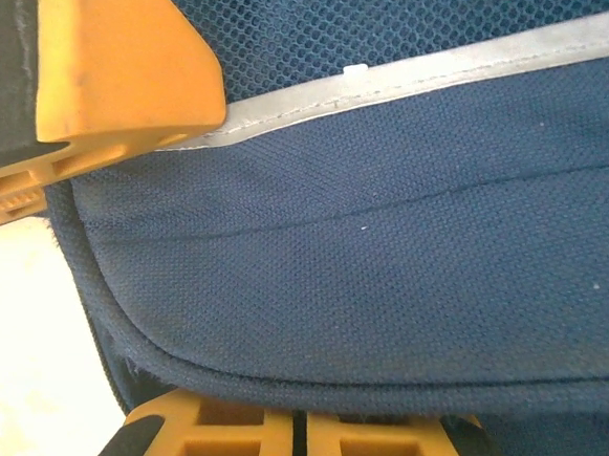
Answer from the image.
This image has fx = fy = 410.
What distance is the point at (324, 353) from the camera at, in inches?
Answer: 2.6 in
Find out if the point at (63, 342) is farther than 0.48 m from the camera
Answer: no
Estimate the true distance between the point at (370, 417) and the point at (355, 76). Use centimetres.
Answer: 6.2 cm
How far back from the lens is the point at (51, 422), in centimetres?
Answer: 18.9 cm
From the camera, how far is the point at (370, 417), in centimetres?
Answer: 6.6 cm
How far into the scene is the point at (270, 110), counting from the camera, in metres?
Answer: 0.083 m
